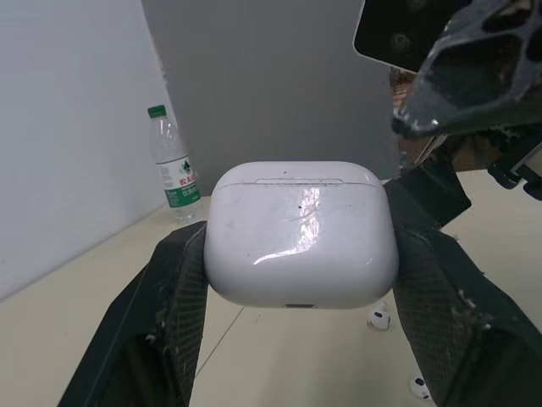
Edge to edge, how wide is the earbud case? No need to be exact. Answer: Approx. 5 cm.
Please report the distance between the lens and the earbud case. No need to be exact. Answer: Approx. 8 cm.
